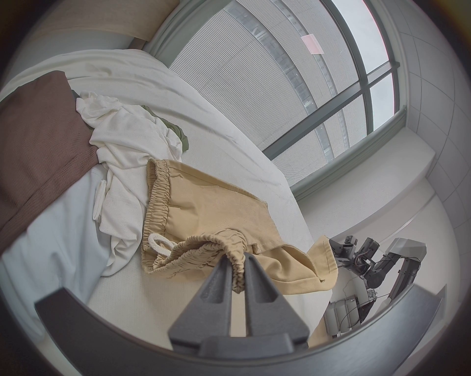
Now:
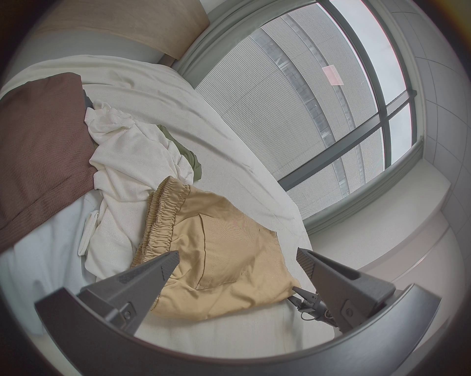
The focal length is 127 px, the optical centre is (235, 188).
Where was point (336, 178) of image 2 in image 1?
[320, 146]
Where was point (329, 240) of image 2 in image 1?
[316, 205]
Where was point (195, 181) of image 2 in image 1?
[184, 151]
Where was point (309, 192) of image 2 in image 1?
[293, 159]
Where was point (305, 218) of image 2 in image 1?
[292, 185]
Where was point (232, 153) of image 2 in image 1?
[215, 126]
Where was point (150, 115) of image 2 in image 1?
[132, 98]
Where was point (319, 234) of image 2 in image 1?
[306, 199]
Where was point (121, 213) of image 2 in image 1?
[127, 178]
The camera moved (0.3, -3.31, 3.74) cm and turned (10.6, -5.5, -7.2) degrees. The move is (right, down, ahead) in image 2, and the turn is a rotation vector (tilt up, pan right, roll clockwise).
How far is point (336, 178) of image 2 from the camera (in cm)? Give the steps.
Match in image 1: (320, 146)
Lens distortion: too large to triangulate
Estimated depth ≈ 128.1 cm
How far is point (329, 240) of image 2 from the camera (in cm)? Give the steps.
Match in image 1: (316, 205)
Lens distortion: too large to triangulate
Estimated depth ≈ 153.4 cm
